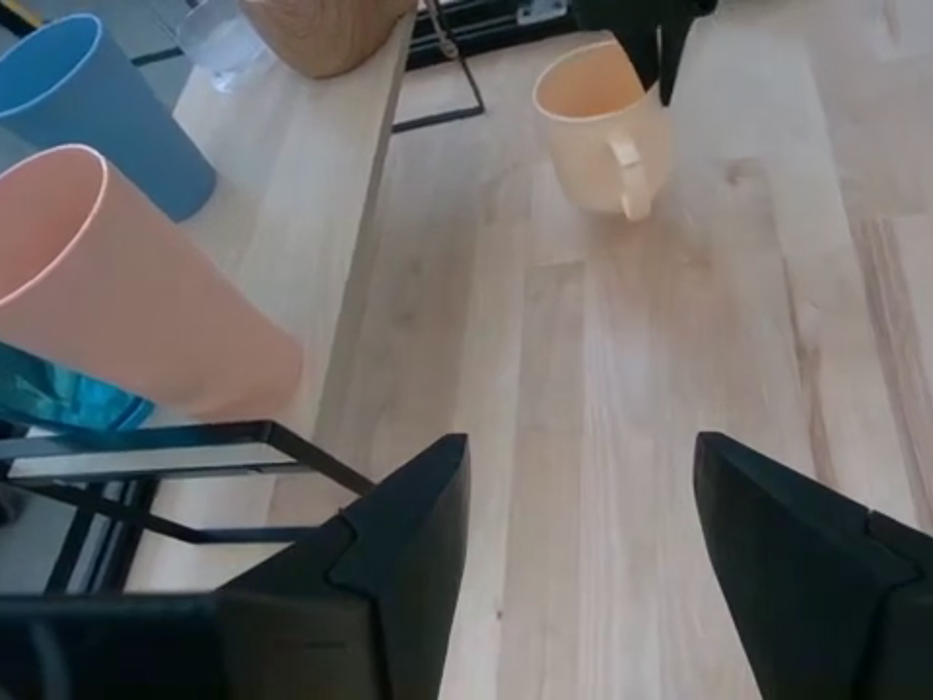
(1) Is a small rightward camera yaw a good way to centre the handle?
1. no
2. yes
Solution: 2.
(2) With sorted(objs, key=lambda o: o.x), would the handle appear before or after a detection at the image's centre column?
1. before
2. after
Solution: 2.
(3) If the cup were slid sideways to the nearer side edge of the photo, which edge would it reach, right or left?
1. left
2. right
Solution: 2.
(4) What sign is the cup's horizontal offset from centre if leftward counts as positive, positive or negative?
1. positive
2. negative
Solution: 2.
